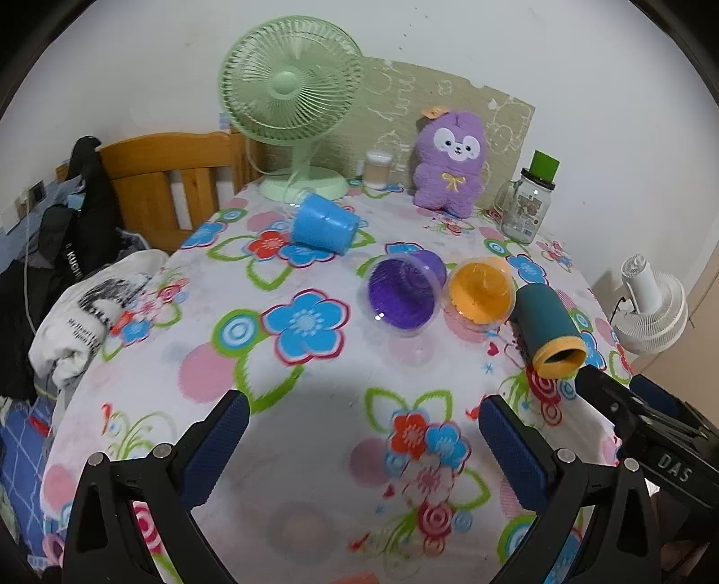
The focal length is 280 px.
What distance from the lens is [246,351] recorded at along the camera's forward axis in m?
0.234

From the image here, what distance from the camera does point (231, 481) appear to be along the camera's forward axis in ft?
0.504

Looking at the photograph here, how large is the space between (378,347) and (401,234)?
222 mm

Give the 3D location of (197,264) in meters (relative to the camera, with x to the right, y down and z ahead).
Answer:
(-0.210, -0.062, 0.306)

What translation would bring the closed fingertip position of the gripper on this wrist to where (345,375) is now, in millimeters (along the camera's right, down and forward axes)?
(-14, 18, 102)

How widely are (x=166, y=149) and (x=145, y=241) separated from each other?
0.330 meters

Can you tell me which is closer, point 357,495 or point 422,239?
point 357,495

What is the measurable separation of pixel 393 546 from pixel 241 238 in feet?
1.285

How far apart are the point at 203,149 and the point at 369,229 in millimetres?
464

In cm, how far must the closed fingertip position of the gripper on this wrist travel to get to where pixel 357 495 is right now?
9.8

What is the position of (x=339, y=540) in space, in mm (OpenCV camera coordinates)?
(-15, 152, 138)

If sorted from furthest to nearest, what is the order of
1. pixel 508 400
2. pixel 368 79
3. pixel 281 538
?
pixel 368 79
pixel 508 400
pixel 281 538

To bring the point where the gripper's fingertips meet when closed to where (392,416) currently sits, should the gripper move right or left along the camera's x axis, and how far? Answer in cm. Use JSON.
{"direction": "right", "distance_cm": 2.5}

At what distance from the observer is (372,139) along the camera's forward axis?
50.5 cm

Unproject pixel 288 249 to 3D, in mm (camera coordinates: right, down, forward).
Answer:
(-96, -83, 348)

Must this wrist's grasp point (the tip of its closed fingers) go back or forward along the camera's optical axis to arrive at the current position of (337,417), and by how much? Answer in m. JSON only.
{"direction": "forward", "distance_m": 0.074}

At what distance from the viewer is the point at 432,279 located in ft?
0.742

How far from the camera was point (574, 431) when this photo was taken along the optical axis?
0.674 ft

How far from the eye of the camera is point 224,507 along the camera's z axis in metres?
0.139

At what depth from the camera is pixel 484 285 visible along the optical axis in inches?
11.71

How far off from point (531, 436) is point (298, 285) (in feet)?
0.893

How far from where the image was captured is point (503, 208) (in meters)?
0.489

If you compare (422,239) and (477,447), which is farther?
(422,239)

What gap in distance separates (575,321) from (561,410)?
182 mm

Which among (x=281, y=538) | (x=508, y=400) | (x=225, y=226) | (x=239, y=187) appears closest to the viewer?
(x=281, y=538)

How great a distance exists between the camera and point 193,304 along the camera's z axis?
10.27 inches

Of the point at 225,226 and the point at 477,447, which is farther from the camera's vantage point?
the point at 225,226
